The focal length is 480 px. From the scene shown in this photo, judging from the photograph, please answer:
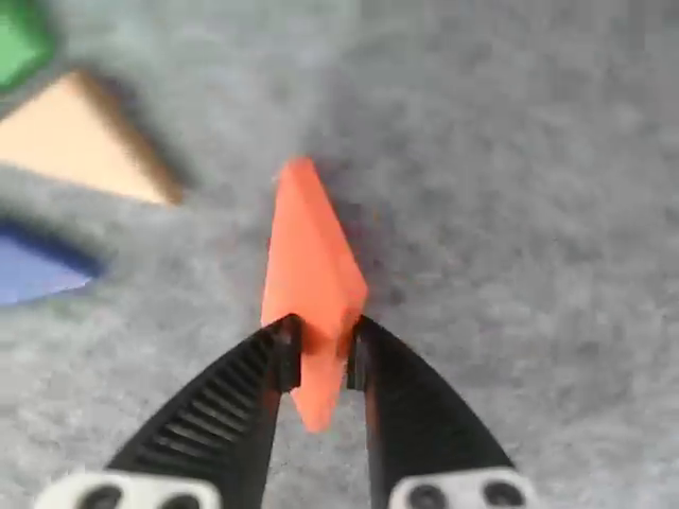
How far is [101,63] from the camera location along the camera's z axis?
0.104m

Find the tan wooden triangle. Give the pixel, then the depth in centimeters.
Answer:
(73, 138), 10.5 centimeters

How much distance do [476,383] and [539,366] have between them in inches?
0.69

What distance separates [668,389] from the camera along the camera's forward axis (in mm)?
133

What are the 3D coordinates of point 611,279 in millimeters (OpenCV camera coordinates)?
(68, 7, 118)

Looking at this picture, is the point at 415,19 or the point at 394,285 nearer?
the point at 415,19

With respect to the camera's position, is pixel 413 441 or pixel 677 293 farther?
pixel 677 293

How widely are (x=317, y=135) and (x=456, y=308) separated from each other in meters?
0.058

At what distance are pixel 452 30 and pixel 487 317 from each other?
0.071m

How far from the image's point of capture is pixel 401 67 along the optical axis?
99mm

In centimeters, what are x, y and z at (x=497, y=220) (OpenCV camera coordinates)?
(3.8, -0.7, 11.4)

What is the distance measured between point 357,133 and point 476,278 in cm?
4.8

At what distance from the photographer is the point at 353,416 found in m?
0.144

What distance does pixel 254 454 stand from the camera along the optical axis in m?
0.085

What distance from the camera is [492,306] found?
12.6cm

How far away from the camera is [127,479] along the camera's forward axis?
73mm

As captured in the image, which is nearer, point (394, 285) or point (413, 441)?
point (413, 441)

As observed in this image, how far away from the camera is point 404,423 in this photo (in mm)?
87
